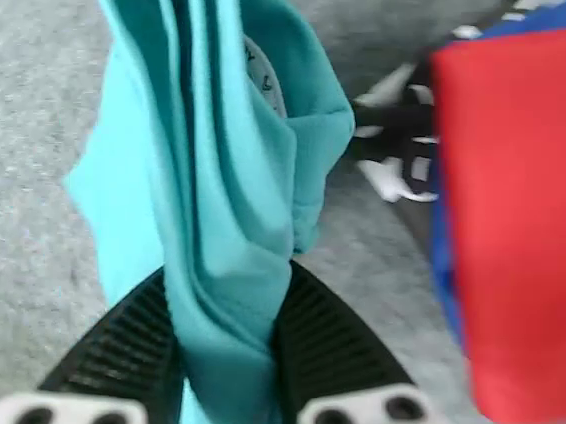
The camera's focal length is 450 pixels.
the spot at <207, 143> z distance from camera: 9.1 cm.
nearer of the spot at <227, 337> and the spot at <96, 265>: The spot at <227, 337>.
est. distance the spot at <506, 153> to the spot at <96, 265>: 20.9 cm.
range to the spot at <489, 312>: 16.3 cm.
true distance the spot at <227, 337> to the spot at <207, 143>: 4.2 cm.
